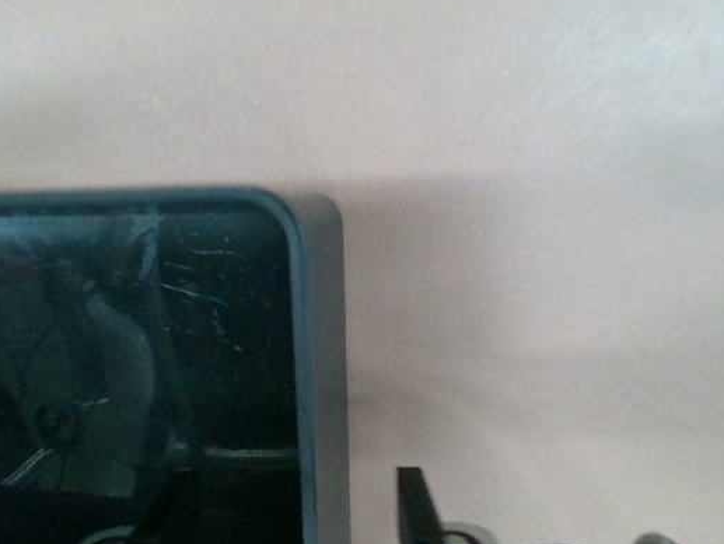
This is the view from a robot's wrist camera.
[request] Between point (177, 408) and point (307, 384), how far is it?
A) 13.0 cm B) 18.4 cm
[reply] A) 13.0 cm
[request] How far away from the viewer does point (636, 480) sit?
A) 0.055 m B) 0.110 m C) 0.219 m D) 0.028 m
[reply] C) 0.219 m
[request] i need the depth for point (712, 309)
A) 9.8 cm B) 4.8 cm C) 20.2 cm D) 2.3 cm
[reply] C) 20.2 cm
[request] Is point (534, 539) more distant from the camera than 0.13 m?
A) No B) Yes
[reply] B) Yes
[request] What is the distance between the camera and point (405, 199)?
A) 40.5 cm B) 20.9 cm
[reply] B) 20.9 cm
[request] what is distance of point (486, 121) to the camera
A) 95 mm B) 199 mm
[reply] B) 199 mm
